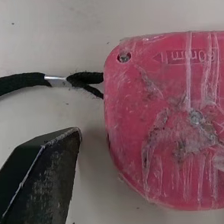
depth of the surface at (73, 9)
Give it in mm.
Answer:
120 mm
Depth estimate for the surface at (137, 184), please. Give it in mm.
Answer:
86 mm
how far away is the surface at (100, 10) from the red tape measure at (196, 115)
Give it in mm.
Answer:
59 mm
Can you tell how far the red tape measure at (196, 115) is from the camera? Give it in mm.
Answer:
86 mm
Quick one: depth of the surface at (8, 120)? Give it in mm.
Answer:
110 mm
Is distance camera to the surface at (53, 30) smaller than 80 mm?
Answer:
nope
The surface at (109, 40) is how far from the camera? Give it in mm.
Answer:
115 mm
